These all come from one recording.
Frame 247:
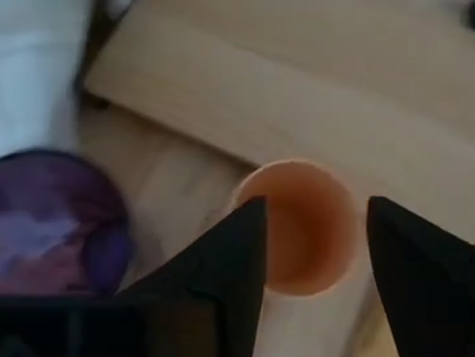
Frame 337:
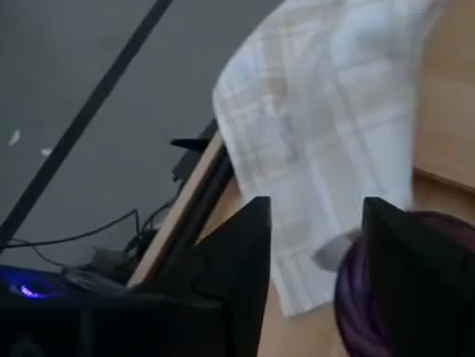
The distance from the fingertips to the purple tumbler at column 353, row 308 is 11.1 cm.
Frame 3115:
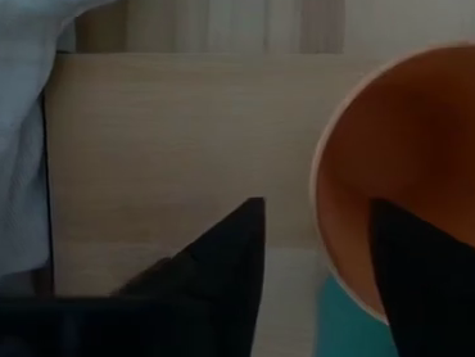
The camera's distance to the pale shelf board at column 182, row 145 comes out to 24.6 cm.
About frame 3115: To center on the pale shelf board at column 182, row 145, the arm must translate left.
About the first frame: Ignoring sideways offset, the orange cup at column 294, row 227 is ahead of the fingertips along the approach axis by 17.3 cm.
